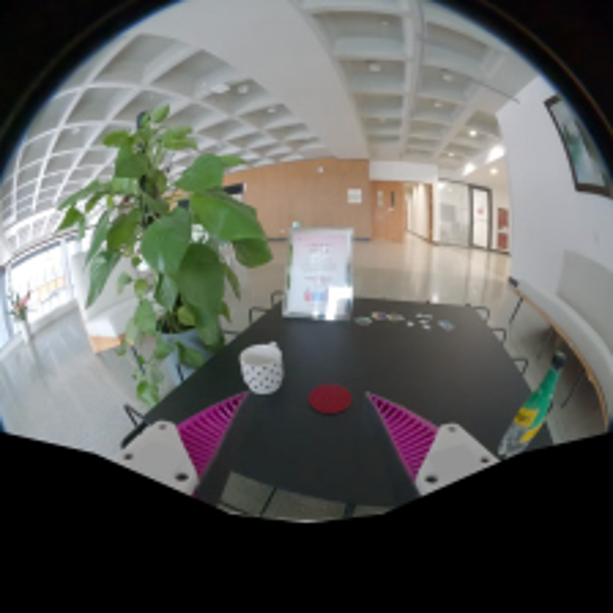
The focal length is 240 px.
Question: How far away does the spot at [357, 321] sit from the point where this was shot?
Answer: 0.84 m

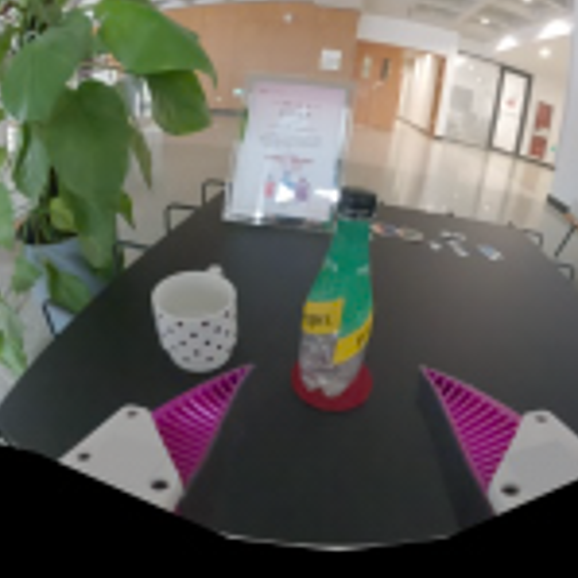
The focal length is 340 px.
Question: How far away does the spot at [67, 304] sit from the point where this was shot?
Answer: 0.56 m

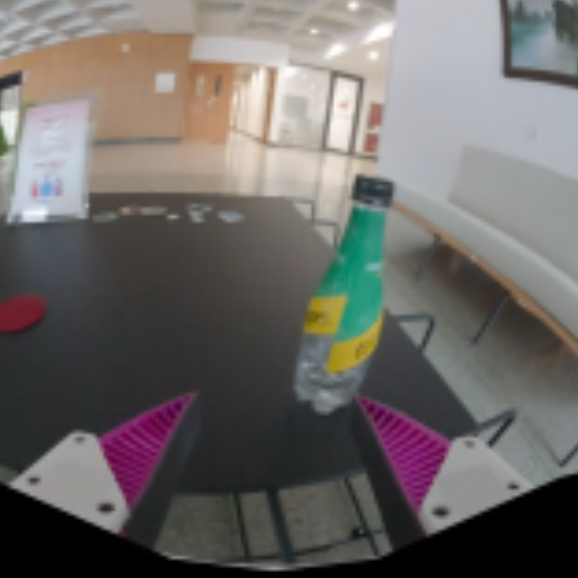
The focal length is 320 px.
Question: How far away does the spot at [198, 50] sit from the point where this was shot?
Answer: 5.53 m

